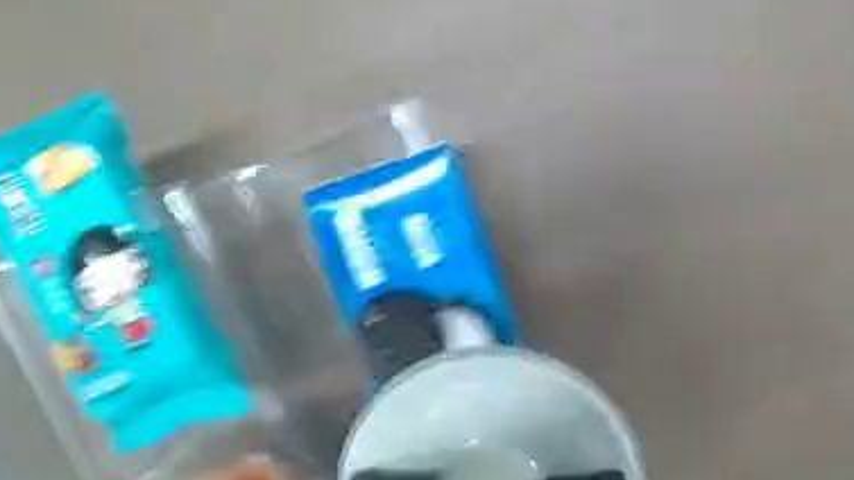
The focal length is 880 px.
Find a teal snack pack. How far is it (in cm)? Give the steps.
Position in the image: (62, 198)
Opposite edges: (27, 125), (175, 430)
Size in pixels = √((175 - 27)² + (430 - 125)²) = 339 px
Physical size ≈ 11.9 cm
Distance from the camera = focal length × physical size / size in pixels = 880 × 11.9 / 339 = 30.9 cm
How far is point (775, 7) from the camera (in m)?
0.410
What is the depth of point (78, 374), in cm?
30.4
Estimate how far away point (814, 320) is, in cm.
43.2
